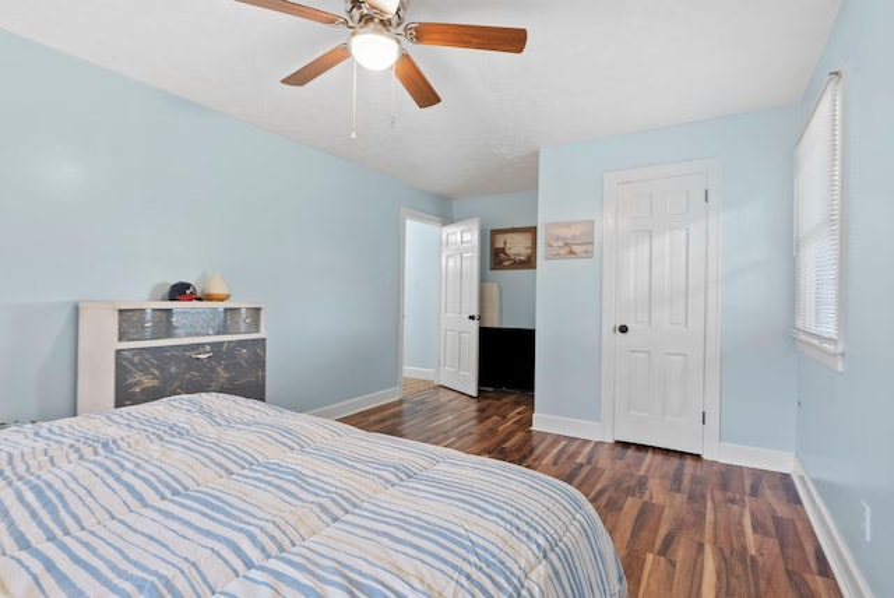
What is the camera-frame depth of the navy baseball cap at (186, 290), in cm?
274.2
